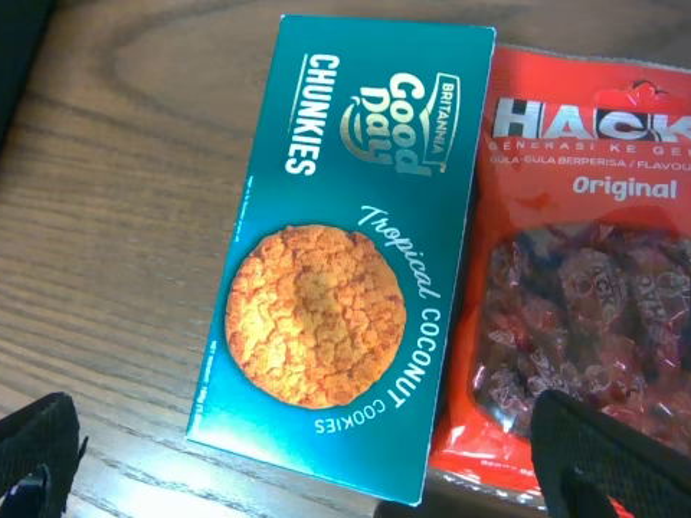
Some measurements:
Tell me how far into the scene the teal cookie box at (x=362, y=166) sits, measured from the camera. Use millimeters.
about 161mm
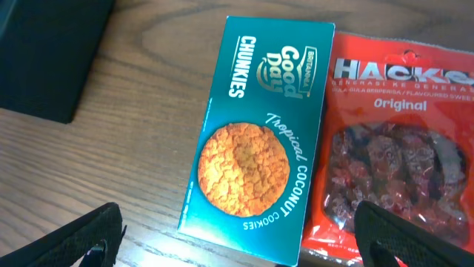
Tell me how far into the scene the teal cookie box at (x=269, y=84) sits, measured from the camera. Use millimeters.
about 165mm
